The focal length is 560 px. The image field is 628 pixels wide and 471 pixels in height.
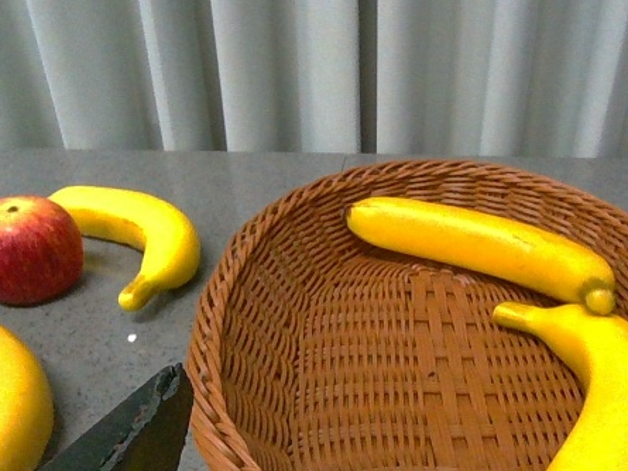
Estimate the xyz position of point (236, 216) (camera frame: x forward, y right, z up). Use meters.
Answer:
(0.506, -0.068, 0.017)

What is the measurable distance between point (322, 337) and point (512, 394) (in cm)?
11.2

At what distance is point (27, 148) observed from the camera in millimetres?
680

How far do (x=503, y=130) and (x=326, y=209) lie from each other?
31.2 centimetres

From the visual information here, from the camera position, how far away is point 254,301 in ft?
1.046

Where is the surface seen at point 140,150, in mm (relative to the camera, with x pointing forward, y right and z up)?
(672, -201, 99)

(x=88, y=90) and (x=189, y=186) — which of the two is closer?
(x=189, y=186)

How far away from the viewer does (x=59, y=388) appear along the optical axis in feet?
1.062

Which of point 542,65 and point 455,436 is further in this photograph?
point 542,65

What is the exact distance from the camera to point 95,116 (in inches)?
25.71

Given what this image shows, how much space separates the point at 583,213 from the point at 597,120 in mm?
292

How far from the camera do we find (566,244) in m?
0.333

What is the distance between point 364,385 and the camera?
0.980ft

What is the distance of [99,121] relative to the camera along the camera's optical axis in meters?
0.658

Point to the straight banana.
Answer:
(480, 247)

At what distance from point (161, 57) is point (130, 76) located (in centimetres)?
6.7

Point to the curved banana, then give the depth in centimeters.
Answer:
(596,456), 20.2 centimeters

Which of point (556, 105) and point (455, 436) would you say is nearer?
point (455, 436)

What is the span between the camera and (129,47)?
639 mm
